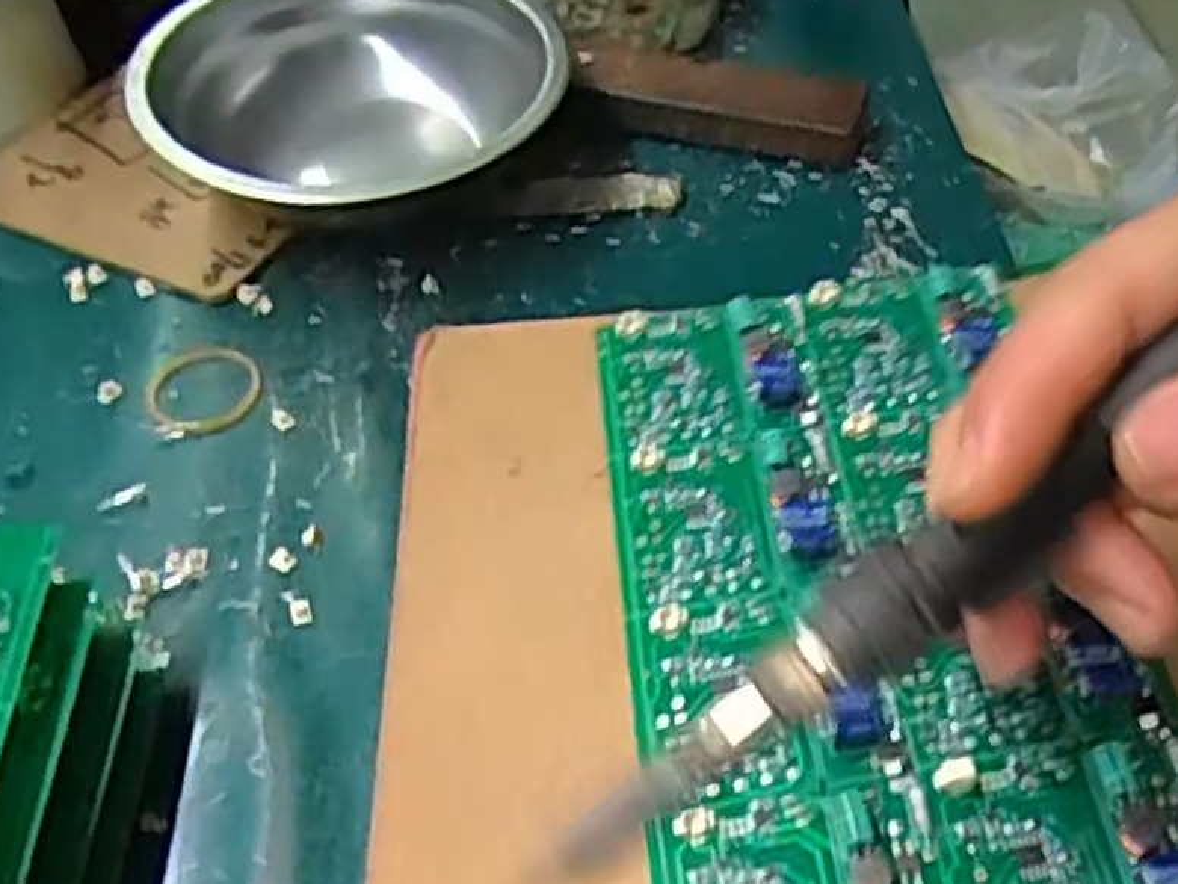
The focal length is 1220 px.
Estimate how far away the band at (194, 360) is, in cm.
34.1
